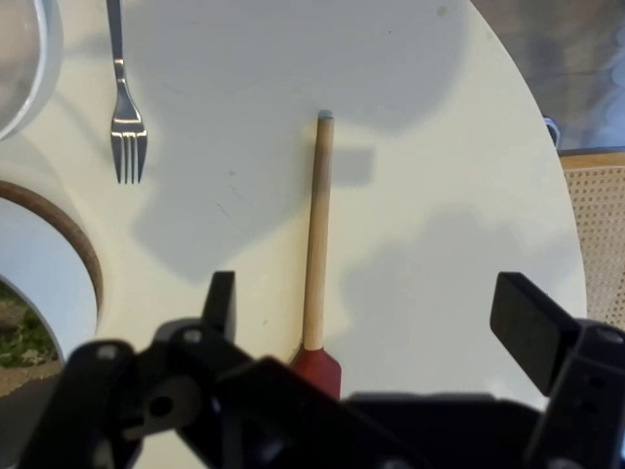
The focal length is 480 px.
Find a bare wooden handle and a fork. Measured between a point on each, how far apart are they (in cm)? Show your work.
Bare wooden handle: pixel (320, 189), depth ≈ 40.2 cm
Fork: pixel (129, 137), depth ≈ 37.5 cm
Offset across the image ≈ 15.7 cm
Depth offset = 40.2 − 37.5 = 2.7 cm
Total distance = √(offset across the image² + depth offset²) = √(15.7² + 2.7²) = 15.9 cm
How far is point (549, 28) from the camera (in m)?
1.117
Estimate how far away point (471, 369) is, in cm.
49.6
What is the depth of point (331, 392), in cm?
46.8
